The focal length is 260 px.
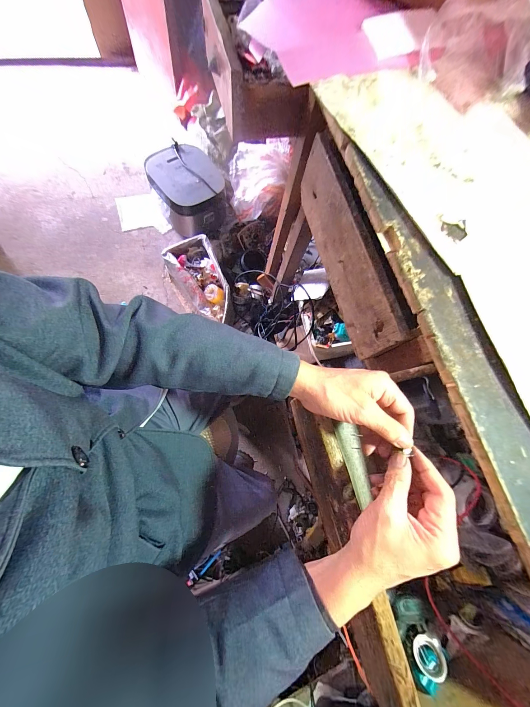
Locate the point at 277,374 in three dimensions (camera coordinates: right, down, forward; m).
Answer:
(0.014, 0.024, 0.287)

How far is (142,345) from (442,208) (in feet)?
1.363

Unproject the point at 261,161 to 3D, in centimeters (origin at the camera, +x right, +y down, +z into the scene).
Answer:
(-1.3, -75.7, 100.8)

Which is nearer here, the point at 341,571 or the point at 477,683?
the point at 341,571

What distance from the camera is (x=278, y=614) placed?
0.246m

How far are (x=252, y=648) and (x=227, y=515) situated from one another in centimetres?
24.1

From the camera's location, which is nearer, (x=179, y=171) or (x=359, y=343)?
(x=359, y=343)

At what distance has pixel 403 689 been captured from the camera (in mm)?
261

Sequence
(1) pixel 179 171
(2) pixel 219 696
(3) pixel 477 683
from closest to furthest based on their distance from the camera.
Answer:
(2) pixel 219 696
(3) pixel 477 683
(1) pixel 179 171

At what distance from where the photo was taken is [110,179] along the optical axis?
45.55 inches

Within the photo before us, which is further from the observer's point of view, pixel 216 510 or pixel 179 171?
pixel 179 171

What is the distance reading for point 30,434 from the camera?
0.581 ft

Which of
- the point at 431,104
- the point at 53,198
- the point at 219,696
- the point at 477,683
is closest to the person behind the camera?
the point at 219,696

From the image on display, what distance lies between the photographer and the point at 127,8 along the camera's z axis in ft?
3.352

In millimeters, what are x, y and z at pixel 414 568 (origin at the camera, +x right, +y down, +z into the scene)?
(133, 191, 227)

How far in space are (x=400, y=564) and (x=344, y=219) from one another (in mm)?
461

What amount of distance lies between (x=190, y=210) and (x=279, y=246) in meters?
0.378

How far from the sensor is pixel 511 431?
0.269 metres

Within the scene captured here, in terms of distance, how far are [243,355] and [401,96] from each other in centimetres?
47.8

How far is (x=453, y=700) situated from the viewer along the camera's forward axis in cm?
29.9

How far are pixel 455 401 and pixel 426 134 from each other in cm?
38.7

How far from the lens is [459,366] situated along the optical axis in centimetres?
28.0

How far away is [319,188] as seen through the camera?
0.485 meters
